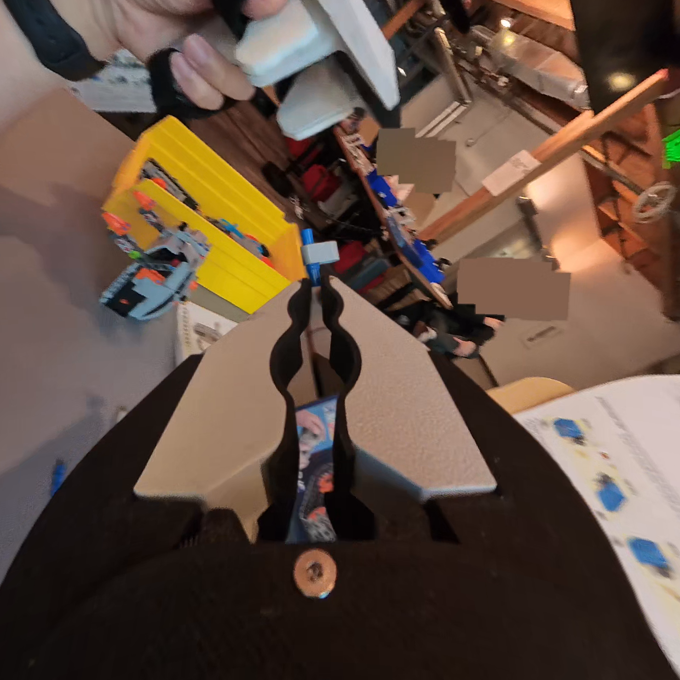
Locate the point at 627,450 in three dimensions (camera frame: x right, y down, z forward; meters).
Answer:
(0.324, 0.122, 0.452)

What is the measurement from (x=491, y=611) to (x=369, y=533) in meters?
0.40

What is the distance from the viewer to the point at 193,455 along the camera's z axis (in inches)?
2.78

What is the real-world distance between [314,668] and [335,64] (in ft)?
0.78

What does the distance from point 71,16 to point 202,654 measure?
11.33 inches

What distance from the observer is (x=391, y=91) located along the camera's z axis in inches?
5.89

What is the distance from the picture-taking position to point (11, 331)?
11.99 inches

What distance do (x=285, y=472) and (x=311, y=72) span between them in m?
0.21

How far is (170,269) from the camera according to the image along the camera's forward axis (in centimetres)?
36.1

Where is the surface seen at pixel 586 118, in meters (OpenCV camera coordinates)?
(2.081, -1.905, 3.150)

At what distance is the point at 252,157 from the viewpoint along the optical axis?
3.25 meters

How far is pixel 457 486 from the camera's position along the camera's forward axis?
2.68 inches

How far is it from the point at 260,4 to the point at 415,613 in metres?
0.21

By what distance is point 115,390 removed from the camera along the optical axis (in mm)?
356

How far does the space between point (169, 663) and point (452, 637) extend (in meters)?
0.03

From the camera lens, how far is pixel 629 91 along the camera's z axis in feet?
9.72

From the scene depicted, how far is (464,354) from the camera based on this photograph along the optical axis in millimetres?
2843

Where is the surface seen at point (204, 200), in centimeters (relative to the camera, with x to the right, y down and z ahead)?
(-24.4, -25.1, 63.2)
